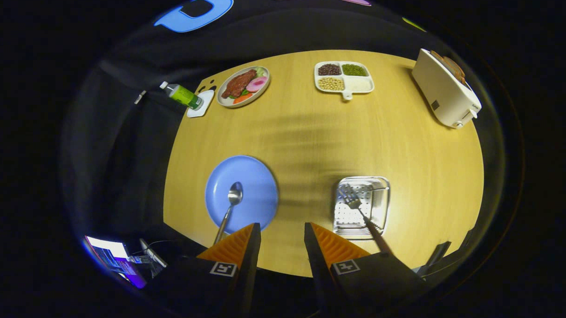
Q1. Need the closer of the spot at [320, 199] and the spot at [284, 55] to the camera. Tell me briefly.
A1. It looks like the spot at [320, 199] is nearer.

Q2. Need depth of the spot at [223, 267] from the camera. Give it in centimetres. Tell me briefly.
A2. Maybe 5.9cm.

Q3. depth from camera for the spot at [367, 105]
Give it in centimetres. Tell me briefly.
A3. Looks like 30.3cm.

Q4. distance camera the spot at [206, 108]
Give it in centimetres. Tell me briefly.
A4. It's about 50.9cm away.

